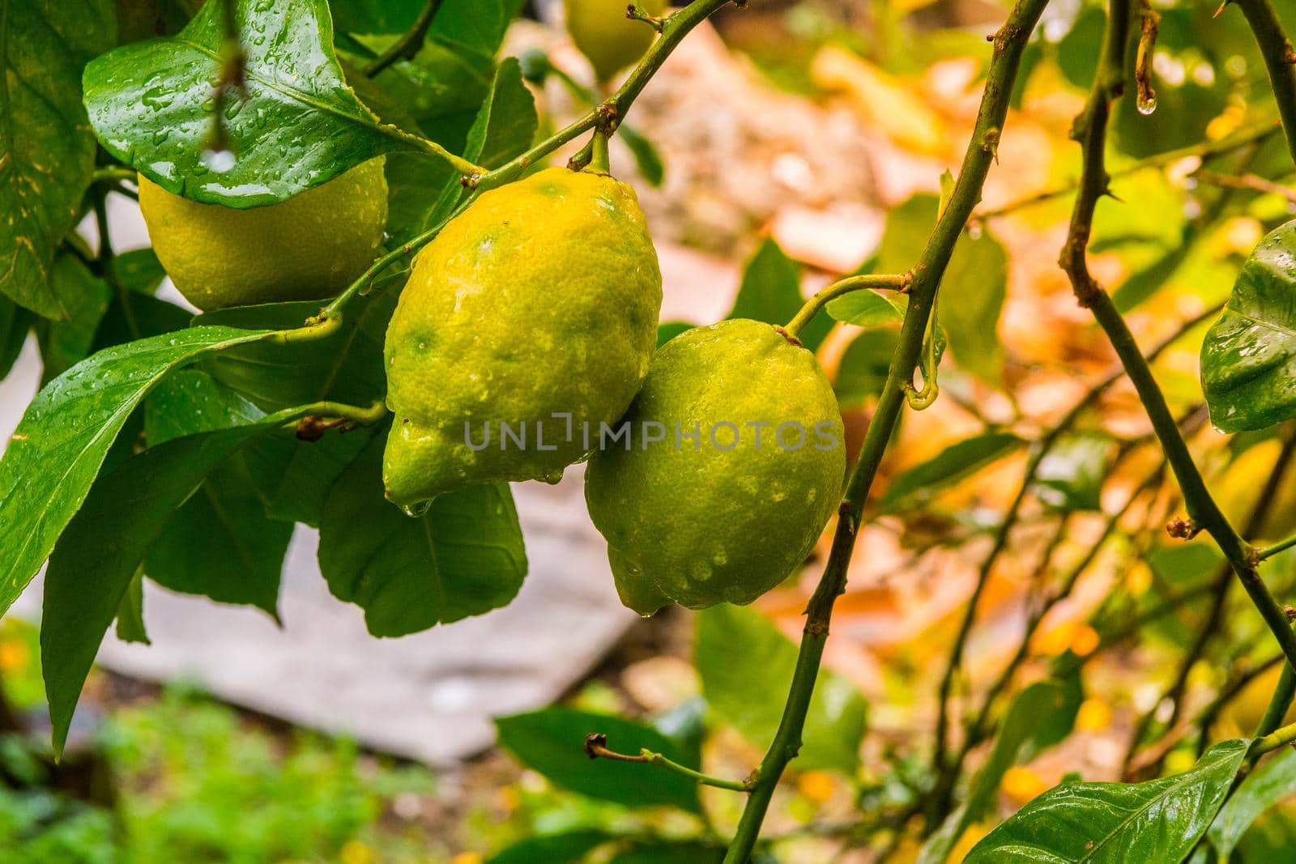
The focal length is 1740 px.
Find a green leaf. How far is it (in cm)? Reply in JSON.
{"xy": [116, 556], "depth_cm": 37.1}
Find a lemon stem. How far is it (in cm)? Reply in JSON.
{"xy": [841, 291], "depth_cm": 37.8}
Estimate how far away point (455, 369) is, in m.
0.342
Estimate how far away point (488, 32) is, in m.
0.505
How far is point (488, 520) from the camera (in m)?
0.434
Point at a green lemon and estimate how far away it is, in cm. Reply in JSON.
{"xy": [518, 334], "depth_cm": 34.0}
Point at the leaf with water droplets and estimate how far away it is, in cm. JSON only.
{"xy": [418, 551], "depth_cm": 43.9}
